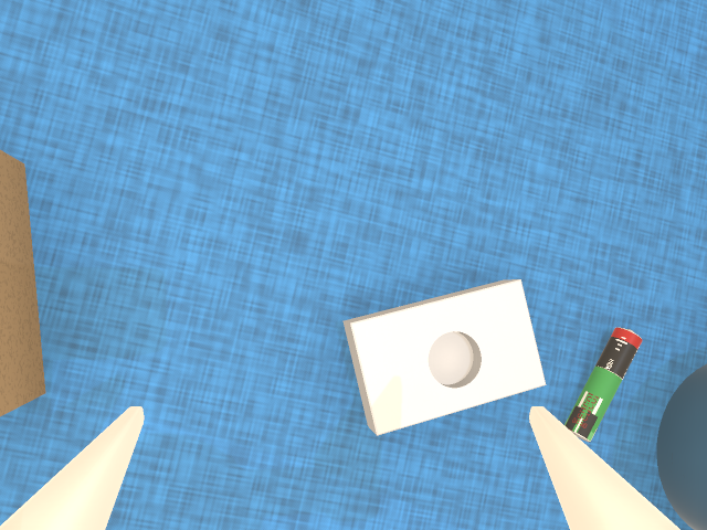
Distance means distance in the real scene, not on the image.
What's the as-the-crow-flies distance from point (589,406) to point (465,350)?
2 inches
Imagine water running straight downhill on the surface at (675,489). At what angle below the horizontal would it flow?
84 degrees
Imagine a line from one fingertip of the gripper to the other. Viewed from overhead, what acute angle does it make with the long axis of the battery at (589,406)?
59 degrees
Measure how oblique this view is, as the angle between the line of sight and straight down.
11 degrees
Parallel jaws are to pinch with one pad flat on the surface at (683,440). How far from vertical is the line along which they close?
84 degrees
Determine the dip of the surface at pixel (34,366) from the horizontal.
90 degrees
